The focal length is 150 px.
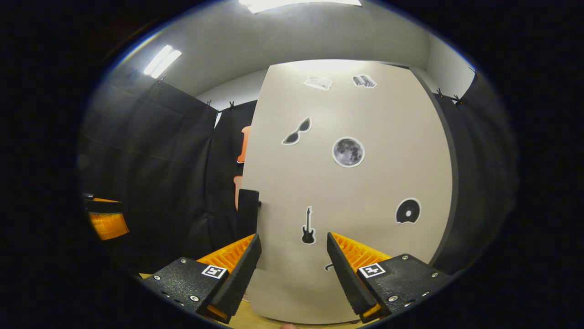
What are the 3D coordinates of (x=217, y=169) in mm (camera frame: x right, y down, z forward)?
(-523, 10, 911)

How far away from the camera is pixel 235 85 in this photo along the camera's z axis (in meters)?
1.967

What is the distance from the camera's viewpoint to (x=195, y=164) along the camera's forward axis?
901 mm

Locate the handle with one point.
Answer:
[248,210]

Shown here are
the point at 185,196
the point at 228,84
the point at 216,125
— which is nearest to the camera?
the point at 185,196

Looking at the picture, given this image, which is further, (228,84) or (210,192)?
(228,84)

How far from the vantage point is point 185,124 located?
3.297 feet

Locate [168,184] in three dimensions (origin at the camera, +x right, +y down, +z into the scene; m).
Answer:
(-0.973, 0.143, 0.821)

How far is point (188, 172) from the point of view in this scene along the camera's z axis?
2.874ft

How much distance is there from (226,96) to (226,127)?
1.401 m

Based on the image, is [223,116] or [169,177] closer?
[169,177]

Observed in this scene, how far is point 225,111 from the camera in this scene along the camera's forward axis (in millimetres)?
1140

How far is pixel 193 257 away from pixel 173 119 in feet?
4.331

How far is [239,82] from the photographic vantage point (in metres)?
1.977

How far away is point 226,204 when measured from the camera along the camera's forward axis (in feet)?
2.923

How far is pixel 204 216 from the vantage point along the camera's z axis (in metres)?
0.805

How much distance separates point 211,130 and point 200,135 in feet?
0.351

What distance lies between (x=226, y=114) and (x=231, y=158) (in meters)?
0.511
